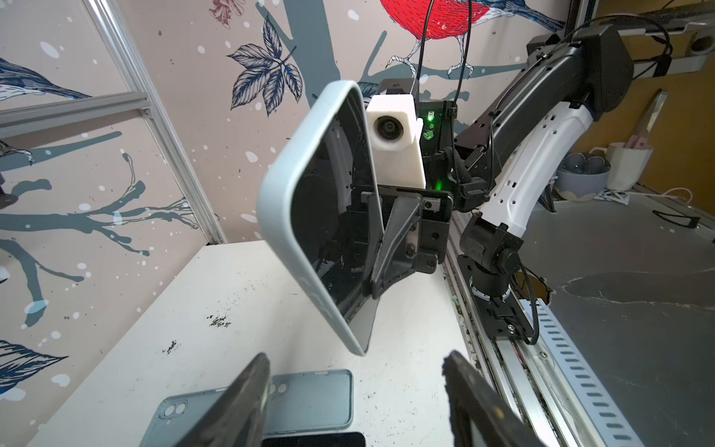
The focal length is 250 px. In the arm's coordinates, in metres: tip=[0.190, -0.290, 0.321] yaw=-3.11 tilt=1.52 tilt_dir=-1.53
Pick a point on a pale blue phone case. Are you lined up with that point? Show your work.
Pale blue phone case: at (278, 217)
Going straight down, the gripper lands: below the image
Error right in the image ≈ -0.008 m
Error up in the image ≈ -0.002 m
Image right, in the arm's axes = (cos(yaw), sin(yaw)) = (cos(-3.11), sin(-3.11)) = (-1.000, -0.032)
Image up, in the arm's axes = (-sin(yaw), cos(yaw)) = (0.032, -1.000)
Move = error right × image right + error up × image up = -0.008 × (-1.000, -0.032) + (-0.002) × (0.032, -1.000) = (0.008, 0.002) m
Target = tip + move = (0.190, -0.290) + (0.008, 0.002) = (0.198, -0.288) m
Distance to move = √(0.008² + 0.002²) = 0.008 m
Lined up (within 0.02 m)? 0.008 < 0.02, so yes
